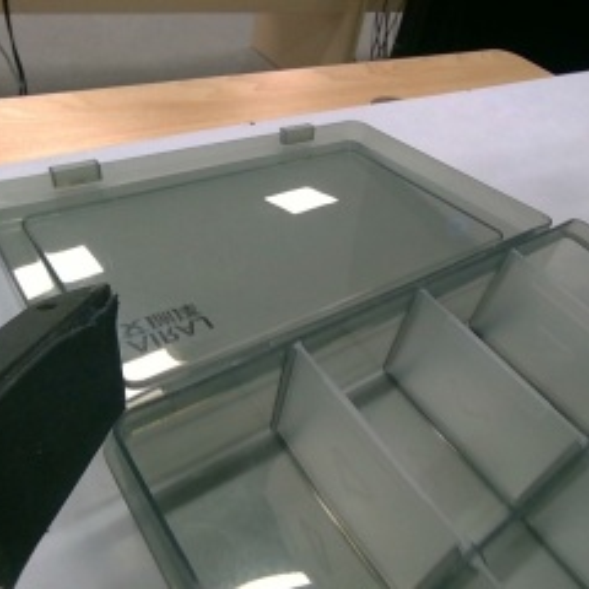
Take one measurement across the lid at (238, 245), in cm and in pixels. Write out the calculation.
True size ≈ 20.3 cm
Endpoints: (24, 295), (487, 187)
Apparent size = √((487 - 24)² + (295 - 187)²) = 475 px
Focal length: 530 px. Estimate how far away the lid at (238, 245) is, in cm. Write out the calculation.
Depth = focal length · true size / apparent size = 530 · 20.3 / 475 = 22.7 cm
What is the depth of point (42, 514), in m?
0.070
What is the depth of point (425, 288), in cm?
16.9
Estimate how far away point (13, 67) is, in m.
1.688
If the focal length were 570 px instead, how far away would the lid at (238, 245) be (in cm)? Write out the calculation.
Depth = focal length · true size / apparent size = 570 · 20.3 / 475 = 24.4 cm
